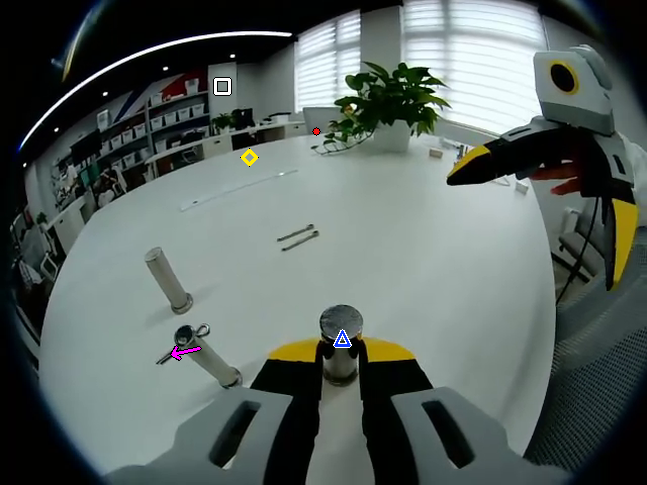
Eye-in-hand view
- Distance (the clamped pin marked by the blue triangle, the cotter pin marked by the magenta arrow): 8.8 centimeters
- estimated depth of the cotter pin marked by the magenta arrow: 7.4 centimeters
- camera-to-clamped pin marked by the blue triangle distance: 8.8 centimeters
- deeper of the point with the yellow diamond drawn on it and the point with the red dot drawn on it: The point with the red dot drawn on it
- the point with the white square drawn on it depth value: 341.2 centimeters
